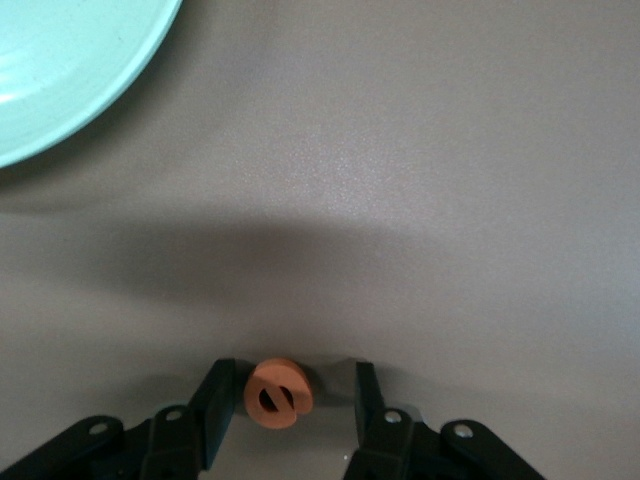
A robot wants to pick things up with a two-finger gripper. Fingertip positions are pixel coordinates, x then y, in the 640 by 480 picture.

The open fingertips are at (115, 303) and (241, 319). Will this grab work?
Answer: No

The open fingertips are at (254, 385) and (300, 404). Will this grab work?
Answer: No

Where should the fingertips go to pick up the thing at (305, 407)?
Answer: [[217, 381], [339, 395]]

